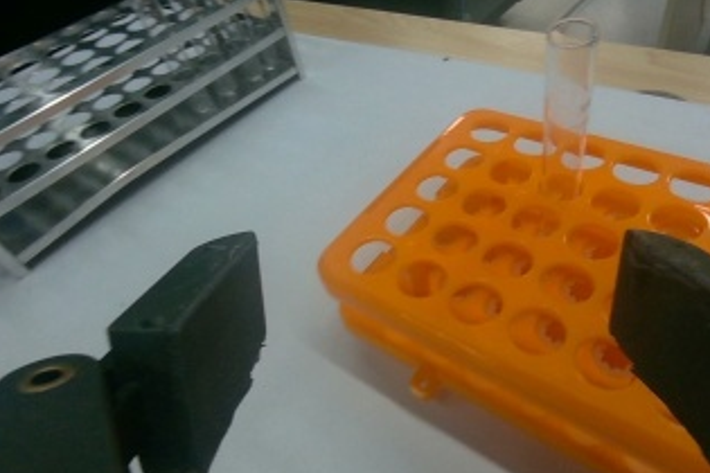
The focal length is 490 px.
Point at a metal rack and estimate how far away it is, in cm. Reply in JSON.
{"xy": [64, 118], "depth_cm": 28.8}
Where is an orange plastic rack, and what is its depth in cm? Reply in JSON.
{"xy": [467, 269], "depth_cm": 17.6}
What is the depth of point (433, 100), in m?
0.34
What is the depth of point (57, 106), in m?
0.26
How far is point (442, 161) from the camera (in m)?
0.22
